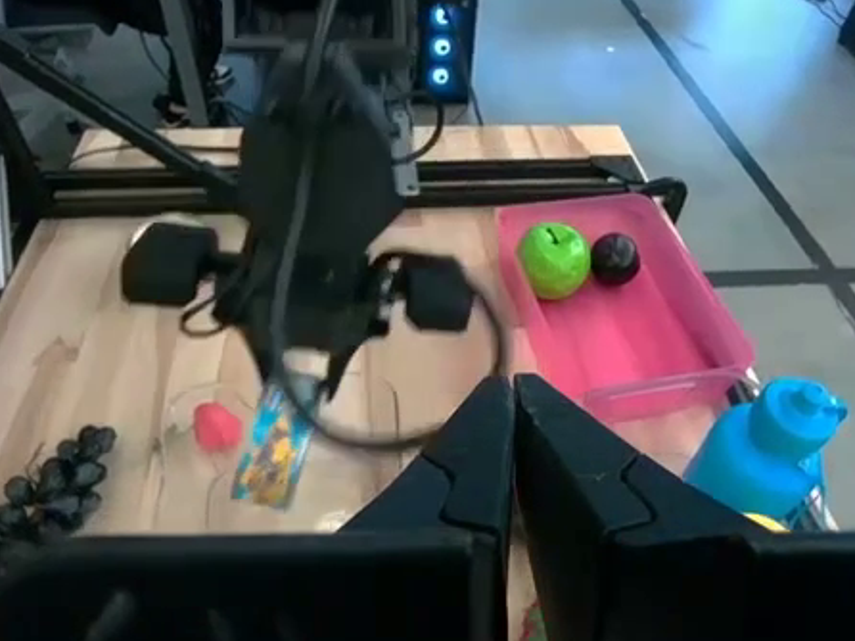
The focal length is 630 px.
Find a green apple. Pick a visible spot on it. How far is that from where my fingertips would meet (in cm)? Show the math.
Where the fingertips would meet: pixel (525, 408), depth ≈ 10.9 cm
Green apple: pixel (554, 250), depth ≈ 64.4 cm
Ahead = object depth - fingertip depth = 64.4 - 10.9 = 53.5 cm
Right of the fingertips ≈ 8.2 cm
Down from the fingertips ≈ -7.1 cm
Total distance = sqrt(ahead^2 + right^2 + down^2) = sqrt(53.5^2 + 8.2^2 + (-7.1)^2) = 54.6 cm
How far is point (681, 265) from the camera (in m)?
0.67
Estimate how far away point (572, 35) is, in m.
3.30
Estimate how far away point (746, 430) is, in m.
0.42
